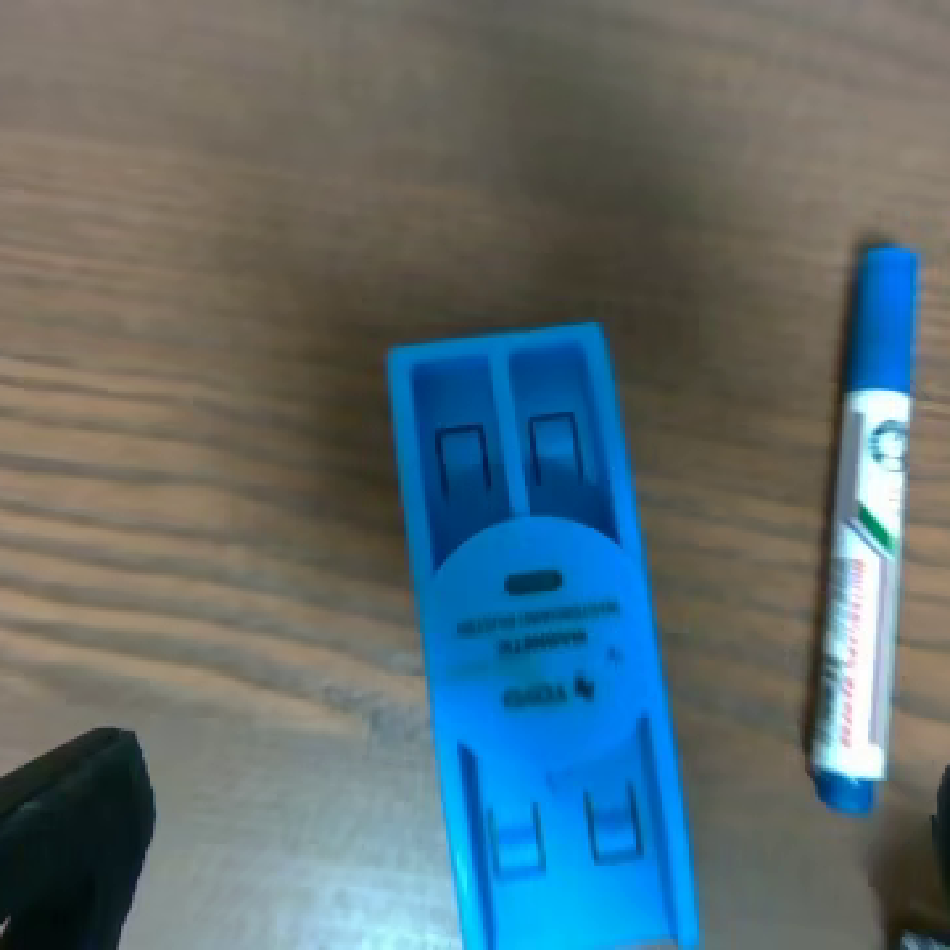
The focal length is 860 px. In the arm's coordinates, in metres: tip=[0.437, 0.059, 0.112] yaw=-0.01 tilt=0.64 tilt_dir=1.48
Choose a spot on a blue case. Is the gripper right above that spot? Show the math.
Blue case: at (550, 711)
Spot straight below the gripper: (505, 710)
Offset right in the picture ≈ 0.009 m
Offset up in the picture ≈ 0.000 m
Picture right, in the arm's axes = (cos(yaw), sin(yaw)) = (cos(-0.01), sin(-0.01)) = (1.000, -0.010)
Picture up, in the arm's axes = (-sin(yaw), cos(yaw)) = (0.010, 1.000)
Move = offset right × picture right + offset up × picture up = 0.009 × (1.000, -0.010) + 0.000 × (0.010, 1.000) = (0.009, 0.000) m
Goal = tip + move = (0.437, 0.059) + (0.009, 0.000) = (0.446, 0.059) m
Distance to move = √(0.009² + 0.000²) = 0.009 m
Lined up (within 0.02 m)? 0.009 < 0.02, so yes
